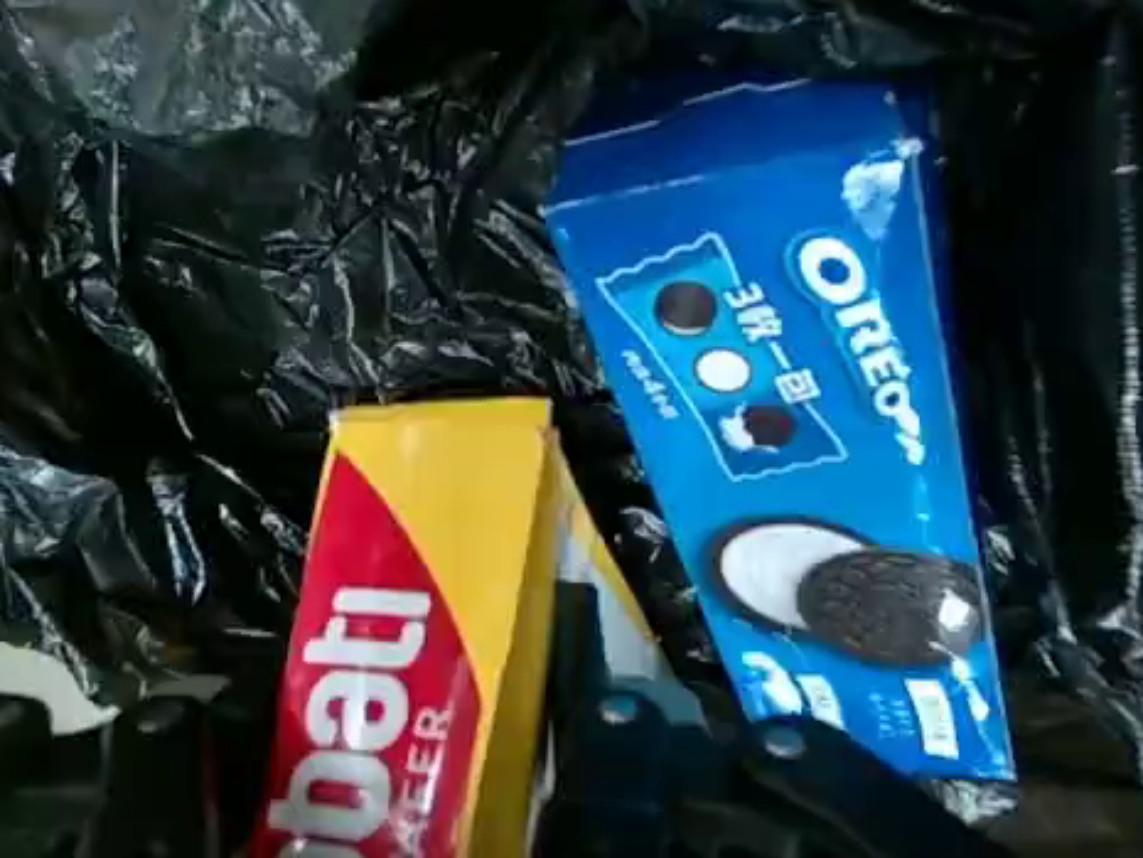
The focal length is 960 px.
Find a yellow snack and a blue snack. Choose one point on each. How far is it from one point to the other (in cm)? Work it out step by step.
Yellow snack: at (394, 677), depth ~ 11.0 cm
Blue snack: at (805, 409), depth ~ 17.3 cm
Difference in the image plane ~ 7.1 cm
Depth difference = 17.3 - 11.0 = 6.3 cm
Straight-line distance = sqrt(difference in the image plane**2 + depth difference**2) = sqrt(7.1**2 + 6.3**2) = 9.5 cm
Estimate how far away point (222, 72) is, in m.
0.160
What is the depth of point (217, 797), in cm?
8.5
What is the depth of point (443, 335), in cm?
25.8
